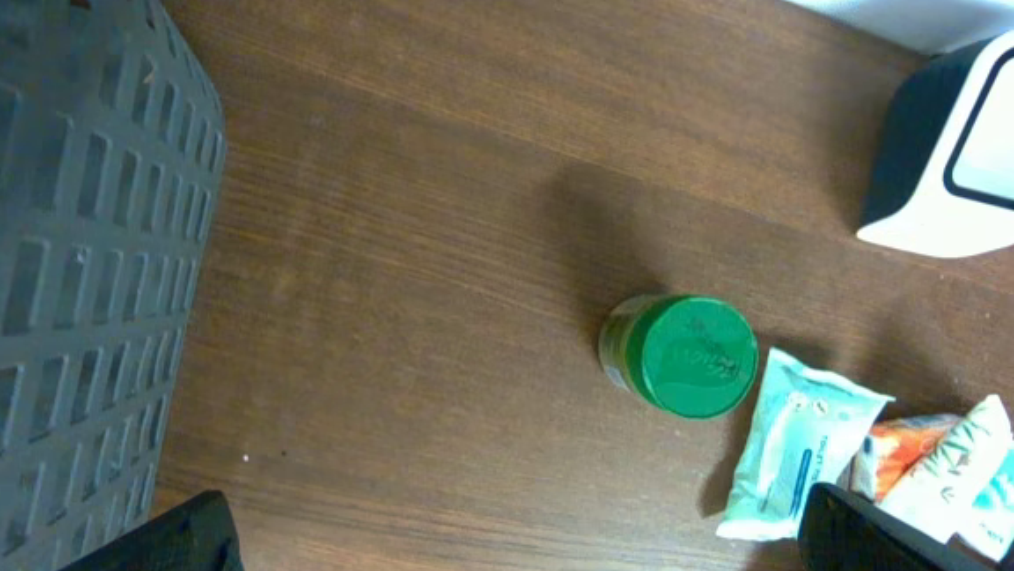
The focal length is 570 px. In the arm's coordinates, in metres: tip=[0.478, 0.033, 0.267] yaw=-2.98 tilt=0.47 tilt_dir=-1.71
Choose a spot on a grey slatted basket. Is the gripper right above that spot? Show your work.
Grey slatted basket: pixel (88, 101)
Spot straight below the gripper: (455, 366)
Offset right in the image ≈ -0.121 m
Offset up in the image ≈ 0.099 m
Image right, in the arm's axes = (cos(yaw), sin(yaw)) = (cos(-2.98), sin(-2.98)) = (-0.987, -0.161)
Image up, in the arm's axes = (-sin(yaw), cos(yaw)) = (0.161, -0.987)
Move = offset right × image right + offset up × image up = -0.121 × (-0.987, -0.161) + 0.099 × (0.161, -0.987) = (0.135, -0.078) m
Goal = tip + move = (0.478, 0.033) + (0.135, -0.078) = (0.613, -0.045) m
Distance to move = √(0.135² + (-0.078)²) = 0.156 m
Lined up (within 0.02 m)? 0.156 ≥ 0.02, so no
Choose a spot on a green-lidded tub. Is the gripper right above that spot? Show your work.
Green-lidded tub: pixel (680, 351)
Spot straight below the gripper: (455, 366)
Offset right in the image ≈ 0.112 m
Offset up in the image ≈ 0.016 m
Image right, in the arm's axes = (cos(yaw), sin(yaw)) = (cos(-2.98), sin(-2.98)) = (-0.987, -0.161)
Image up, in the arm's axes = (-sin(yaw), cos(yaw)) = (0.161, -0.987)
Move = offset right × image right + offset up × image up = 0.112 × (-0.987, -0.161) + 0.016 × (0.161, -0.987) = (-0.108, -0.034) m
Goal = tip + move = (0.478, 0.033) + (-0.108, -0.034) = (0.370, -0.001) m
Distance to move = √((-0.108)² + (-0.034)²) = 0.113 m
Lined up (within 0.02 m)? 0.113 ≥ 0.02, so no
